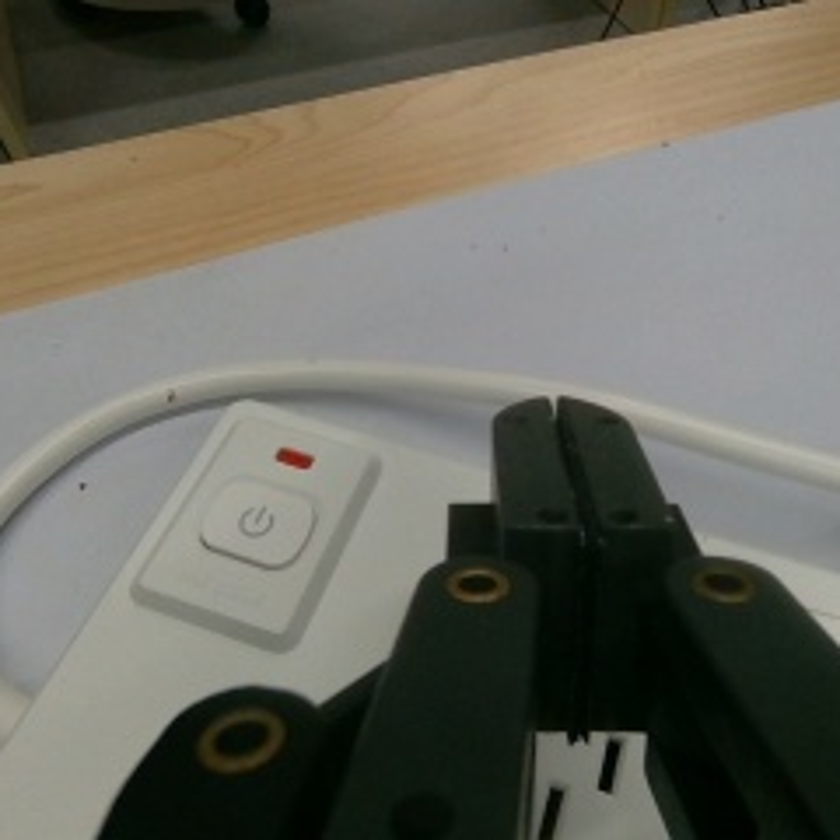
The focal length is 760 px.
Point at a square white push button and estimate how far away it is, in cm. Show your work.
Pixel: (257, 519)
Endpoints: (211, 508), (307, 540)
Apparent size = sqrt((307 - 211)^2 + (540 - 508)^2) = 101 px
True size ≈ 1.8 cm
Depth = focal length * true size / apparent size = 760 * 1.8 / 101 = 13.5 cm
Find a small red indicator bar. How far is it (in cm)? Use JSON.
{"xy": [299, 460], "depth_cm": 13.5}
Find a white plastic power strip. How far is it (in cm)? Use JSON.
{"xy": [211, 621], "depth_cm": 11.8}
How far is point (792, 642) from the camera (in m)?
0.06
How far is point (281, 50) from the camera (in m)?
1.50
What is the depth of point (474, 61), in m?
1.50
